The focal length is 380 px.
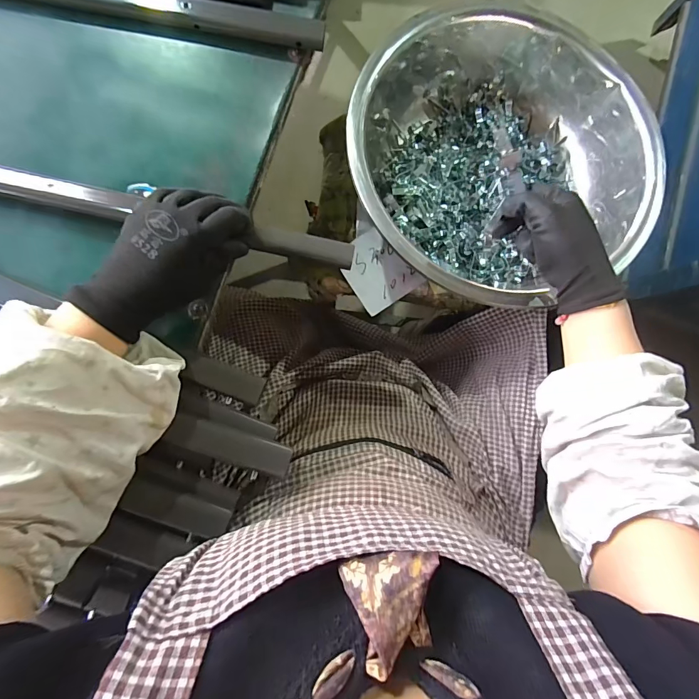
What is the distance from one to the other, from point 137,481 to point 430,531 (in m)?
0.248

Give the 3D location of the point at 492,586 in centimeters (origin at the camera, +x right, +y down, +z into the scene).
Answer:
(7.9, 12.9, 20.8)

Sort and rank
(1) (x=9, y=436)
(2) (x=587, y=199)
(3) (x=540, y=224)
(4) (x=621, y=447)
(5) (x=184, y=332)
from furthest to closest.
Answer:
1. (2) (x=587, y=199)
2. (5) (x=184, y=332)
3. (3) (x=540, y=224)
4. (4) (x=621, y=447)
5. (1) (x=9, y=436)

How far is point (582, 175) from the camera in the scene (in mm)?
522

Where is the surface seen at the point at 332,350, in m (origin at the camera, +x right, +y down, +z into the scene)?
(-0.025, 0.001, 0.601)

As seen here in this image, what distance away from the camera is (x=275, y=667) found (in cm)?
19.1

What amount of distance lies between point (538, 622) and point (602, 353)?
22.7cm

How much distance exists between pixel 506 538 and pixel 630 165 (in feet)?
1.603

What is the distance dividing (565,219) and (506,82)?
32.1cm

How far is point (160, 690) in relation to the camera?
0.563ft

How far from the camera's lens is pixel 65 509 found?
28.3 centimetres

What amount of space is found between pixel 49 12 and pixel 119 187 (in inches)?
7.68

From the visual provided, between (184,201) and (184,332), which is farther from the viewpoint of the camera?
(184,332)

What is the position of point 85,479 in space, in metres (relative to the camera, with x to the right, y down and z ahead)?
(-0.186, 0.092, 0.285)

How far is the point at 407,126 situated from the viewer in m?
0.545

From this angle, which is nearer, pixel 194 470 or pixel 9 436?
pixel 9 436

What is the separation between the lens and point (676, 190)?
91.1 centimetres

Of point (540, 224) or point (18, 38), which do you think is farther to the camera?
point (18, 38)

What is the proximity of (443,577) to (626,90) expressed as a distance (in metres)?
0.601

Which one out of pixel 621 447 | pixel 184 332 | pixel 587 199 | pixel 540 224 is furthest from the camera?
pixel 587 199

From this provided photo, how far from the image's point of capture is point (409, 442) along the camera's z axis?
449 millimetres

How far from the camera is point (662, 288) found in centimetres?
86.5

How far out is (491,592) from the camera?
20.6 centimetres
